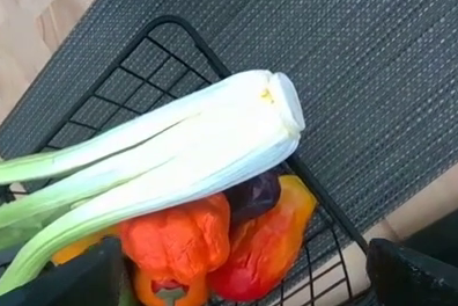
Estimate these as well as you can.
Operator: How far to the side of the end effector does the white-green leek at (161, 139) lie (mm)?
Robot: 41 millimetres to the left.
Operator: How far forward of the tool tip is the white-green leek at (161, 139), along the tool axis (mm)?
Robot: The white-green leek at (161, 139): 111 millimetres.
